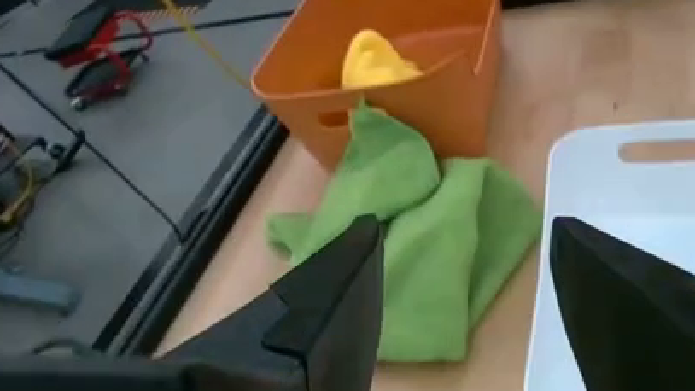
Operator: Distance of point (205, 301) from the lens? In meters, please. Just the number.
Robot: 0.495
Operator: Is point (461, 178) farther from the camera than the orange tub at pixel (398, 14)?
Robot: no
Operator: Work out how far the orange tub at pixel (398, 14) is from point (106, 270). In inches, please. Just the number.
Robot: 78.4
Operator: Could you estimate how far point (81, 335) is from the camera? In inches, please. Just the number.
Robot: 81.9
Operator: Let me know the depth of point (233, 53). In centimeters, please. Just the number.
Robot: 334.8
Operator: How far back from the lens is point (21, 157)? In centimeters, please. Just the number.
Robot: 312.1
